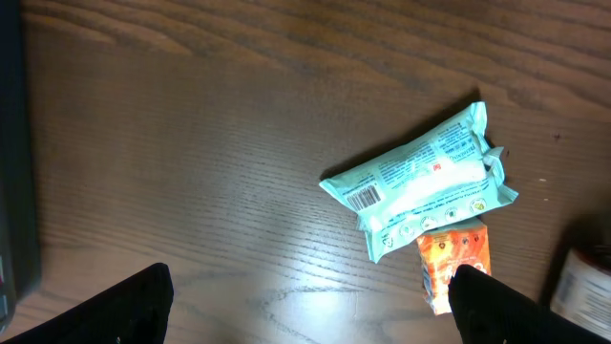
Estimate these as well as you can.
- Sideways move to line up with the green packet, please. No need to be exact.
- About 4 inches right.
- Advance the TCP 2.2 inches along its approach direction: would it remain short of the green packet? True or false?
- True.
